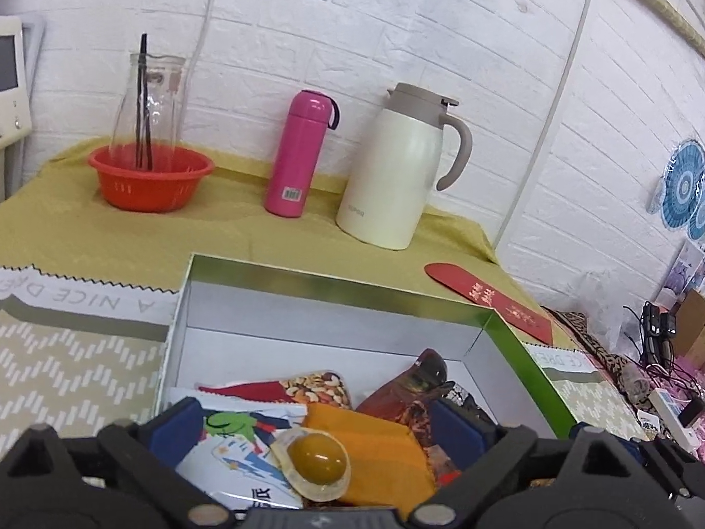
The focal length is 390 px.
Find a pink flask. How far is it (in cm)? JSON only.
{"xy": [299, 153], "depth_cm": 54.2}
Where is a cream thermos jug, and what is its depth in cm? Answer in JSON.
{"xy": [395, 166], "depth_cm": 54.1}
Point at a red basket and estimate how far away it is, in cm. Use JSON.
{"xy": [151, 179], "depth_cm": 42.2}
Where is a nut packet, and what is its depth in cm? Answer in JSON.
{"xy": [317, 387], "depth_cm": 27.4}
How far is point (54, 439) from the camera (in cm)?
7.4
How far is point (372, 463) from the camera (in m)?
0.19
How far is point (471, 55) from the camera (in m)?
0.54
